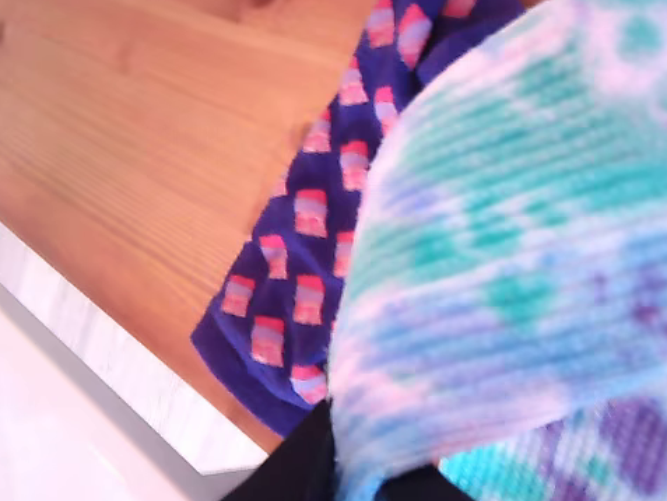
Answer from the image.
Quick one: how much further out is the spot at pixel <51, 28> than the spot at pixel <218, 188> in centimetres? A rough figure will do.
Roughly 12 cm
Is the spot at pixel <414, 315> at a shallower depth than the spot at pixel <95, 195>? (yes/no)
Yes
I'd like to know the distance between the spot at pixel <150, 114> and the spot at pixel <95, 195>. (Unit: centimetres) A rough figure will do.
Roughly 7 cm
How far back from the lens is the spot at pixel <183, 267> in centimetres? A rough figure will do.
Roughly 34 cm
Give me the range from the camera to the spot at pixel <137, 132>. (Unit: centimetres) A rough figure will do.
Roughly 37 cm
